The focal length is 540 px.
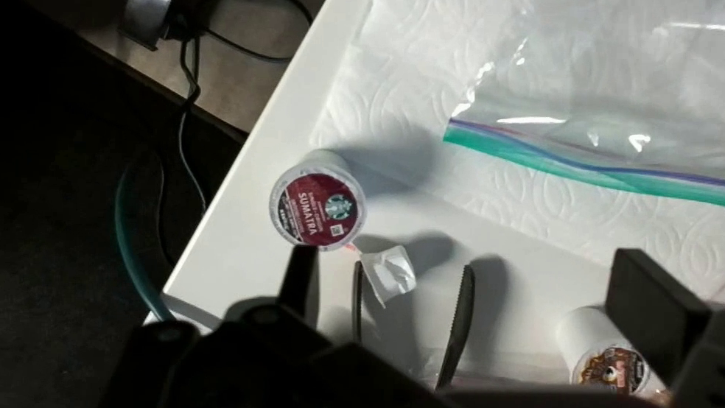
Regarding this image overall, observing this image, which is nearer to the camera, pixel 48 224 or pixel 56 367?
pixel 48 224

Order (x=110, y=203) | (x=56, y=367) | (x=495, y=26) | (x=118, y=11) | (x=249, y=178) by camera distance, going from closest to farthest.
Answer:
(x=495, y=26) < (x=249, y=178) < (x=118, y=11) < (x=110, y=203) < (x=56, y=367)

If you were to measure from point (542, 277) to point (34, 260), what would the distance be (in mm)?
1315

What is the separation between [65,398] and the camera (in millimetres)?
1453

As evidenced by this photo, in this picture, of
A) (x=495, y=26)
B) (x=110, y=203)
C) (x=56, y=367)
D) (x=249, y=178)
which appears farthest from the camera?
(x=56, y=367)

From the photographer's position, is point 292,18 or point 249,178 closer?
point 249,178

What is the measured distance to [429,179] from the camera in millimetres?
316

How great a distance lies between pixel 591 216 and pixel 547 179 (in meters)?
0.038

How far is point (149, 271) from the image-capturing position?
130.8cm

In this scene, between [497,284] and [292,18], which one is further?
[292,18]

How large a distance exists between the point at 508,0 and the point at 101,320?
4.486 feet

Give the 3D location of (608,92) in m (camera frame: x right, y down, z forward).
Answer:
(0.135, -0.061, 0.297)

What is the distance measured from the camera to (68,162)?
1203mm

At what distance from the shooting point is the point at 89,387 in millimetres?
1440

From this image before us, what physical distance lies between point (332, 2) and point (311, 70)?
36mm

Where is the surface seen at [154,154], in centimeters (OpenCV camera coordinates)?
(-46.1, -11.0, 119.8)

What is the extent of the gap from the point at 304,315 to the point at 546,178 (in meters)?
0.229

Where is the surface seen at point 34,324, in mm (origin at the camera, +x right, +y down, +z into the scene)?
(-829, 305, 1366)

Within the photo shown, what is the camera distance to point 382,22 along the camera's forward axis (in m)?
0.281

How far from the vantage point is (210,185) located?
48.17 inches

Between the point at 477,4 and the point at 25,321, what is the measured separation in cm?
147.1

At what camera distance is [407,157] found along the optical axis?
31.0 cm

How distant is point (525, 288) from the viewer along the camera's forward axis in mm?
347
